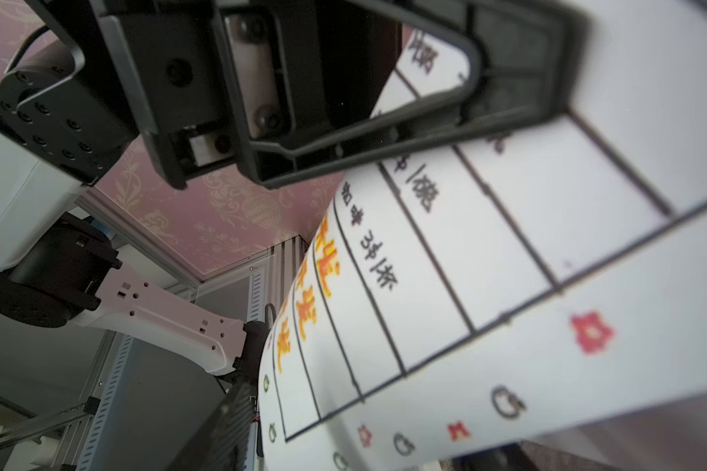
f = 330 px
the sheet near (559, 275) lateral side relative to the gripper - Right
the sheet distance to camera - 5 cm
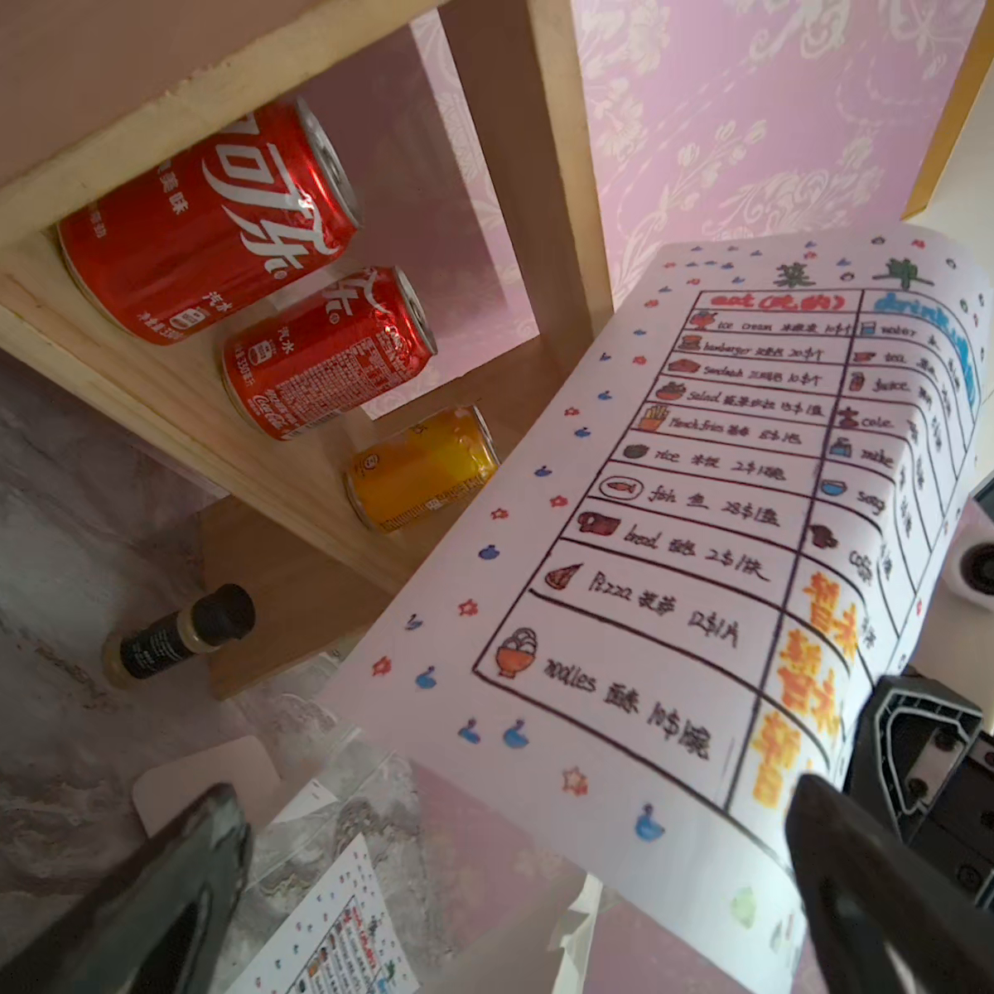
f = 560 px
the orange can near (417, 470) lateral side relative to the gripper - Left
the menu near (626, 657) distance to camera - 15 cm
